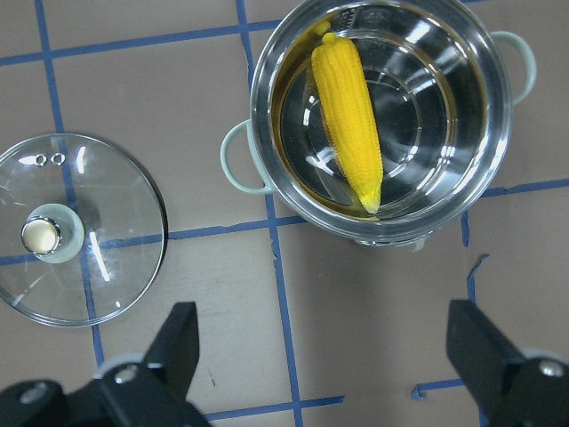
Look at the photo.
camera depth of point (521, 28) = 50.5cm
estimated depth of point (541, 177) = 51.9cm
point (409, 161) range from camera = 46.4cm
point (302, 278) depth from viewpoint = 52.2cm
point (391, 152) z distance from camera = 47.0cm
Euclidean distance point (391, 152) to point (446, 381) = 30.6cm
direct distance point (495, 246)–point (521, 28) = 26.9cm
